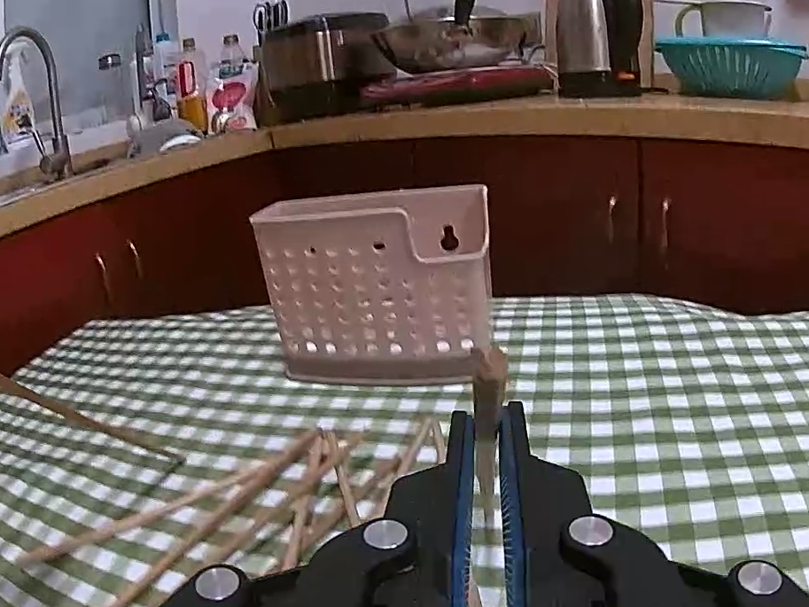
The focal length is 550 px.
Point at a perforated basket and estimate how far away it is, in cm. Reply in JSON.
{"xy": [378, 284], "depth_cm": 40.2}
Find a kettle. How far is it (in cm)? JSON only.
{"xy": [600, 4], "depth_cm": 79.4}
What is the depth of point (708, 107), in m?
0.59
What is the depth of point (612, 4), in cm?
78.1
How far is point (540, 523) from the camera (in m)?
0.08
